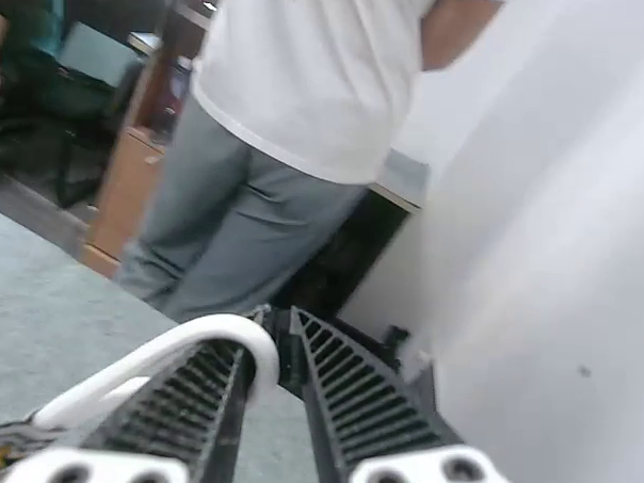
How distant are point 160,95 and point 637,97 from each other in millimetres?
1074

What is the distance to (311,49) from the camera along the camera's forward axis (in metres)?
0.700

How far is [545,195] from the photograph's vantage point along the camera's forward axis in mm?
1195

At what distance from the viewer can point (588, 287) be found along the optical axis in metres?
0.894

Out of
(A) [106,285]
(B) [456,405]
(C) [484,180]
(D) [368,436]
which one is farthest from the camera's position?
(C) [484,180]

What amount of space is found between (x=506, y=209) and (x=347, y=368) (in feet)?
4.408

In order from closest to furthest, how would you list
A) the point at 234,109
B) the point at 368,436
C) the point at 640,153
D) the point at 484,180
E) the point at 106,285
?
the point at 368,436 → the point at 106,285 → the point at 234,109 → the point at 640,153 → the point at 484,180

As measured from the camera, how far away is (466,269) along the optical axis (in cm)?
142.0

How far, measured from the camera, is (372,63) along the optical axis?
0.710 metres

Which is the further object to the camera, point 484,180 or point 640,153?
point 484,180

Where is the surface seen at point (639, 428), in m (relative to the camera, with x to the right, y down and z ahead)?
(0.419, 0.246, 0.650)

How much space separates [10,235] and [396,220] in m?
1.119

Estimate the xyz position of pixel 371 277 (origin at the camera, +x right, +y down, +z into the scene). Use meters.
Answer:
(0.172, 0.126, 1.683)

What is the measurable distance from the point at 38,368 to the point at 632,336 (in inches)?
31.07

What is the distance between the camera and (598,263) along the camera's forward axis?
0.897 meters

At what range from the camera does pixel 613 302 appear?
0.814 m

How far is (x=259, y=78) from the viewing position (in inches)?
29.09

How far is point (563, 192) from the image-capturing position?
44.52 inches

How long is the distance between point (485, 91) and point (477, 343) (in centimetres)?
80.6

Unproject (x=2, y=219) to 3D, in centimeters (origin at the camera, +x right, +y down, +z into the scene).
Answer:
(-40.6, -2.9, 61.1)

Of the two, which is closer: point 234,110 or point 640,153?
point 234,110

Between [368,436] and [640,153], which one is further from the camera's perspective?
[640,153]

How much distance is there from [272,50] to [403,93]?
0.215m
